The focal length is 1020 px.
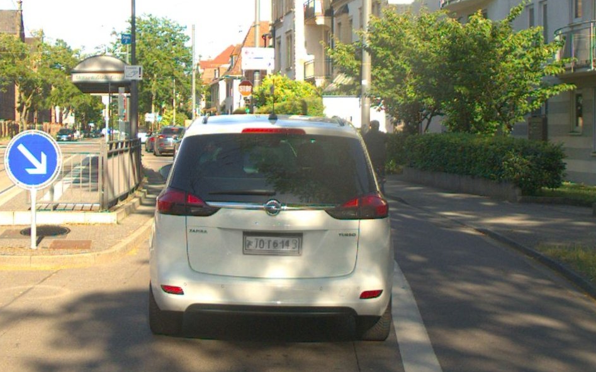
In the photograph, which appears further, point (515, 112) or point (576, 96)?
point (515, 112)

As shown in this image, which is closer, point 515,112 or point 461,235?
point 461,235

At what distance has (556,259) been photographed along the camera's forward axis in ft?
40.2

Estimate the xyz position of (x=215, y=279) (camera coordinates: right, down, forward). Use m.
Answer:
(-0.56, 0.61, 6.91)

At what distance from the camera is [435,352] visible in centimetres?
722

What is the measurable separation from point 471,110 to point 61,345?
21.7 m

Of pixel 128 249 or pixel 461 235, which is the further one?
pixel 461 235

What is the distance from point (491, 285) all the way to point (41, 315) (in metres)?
4.62

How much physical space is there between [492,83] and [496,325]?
19.8 m

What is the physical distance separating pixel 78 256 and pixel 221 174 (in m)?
4.67

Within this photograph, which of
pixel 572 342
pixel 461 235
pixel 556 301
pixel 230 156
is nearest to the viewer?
pixel 230 156

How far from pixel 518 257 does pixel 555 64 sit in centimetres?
1470

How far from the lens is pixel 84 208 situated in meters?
14.9

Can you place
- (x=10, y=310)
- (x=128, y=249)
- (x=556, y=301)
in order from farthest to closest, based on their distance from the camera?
(x=128, y=249) > (x=556, y=301) > (x=10, y=310)

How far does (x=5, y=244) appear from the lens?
11894 mm

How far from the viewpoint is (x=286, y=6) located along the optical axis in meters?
67.3

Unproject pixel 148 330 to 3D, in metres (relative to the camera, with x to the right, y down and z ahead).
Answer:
(-1.15, 1.06, 7.82)

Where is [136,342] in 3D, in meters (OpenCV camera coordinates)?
(-1.17, 1.08, 7.33)

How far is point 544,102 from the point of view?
3102 centimetres

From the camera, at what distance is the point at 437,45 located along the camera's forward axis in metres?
27.8

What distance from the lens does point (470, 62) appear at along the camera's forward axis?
27474 mm

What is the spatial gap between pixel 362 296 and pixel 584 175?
2161 centimetres

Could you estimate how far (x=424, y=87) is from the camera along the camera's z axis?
2814 centimetres
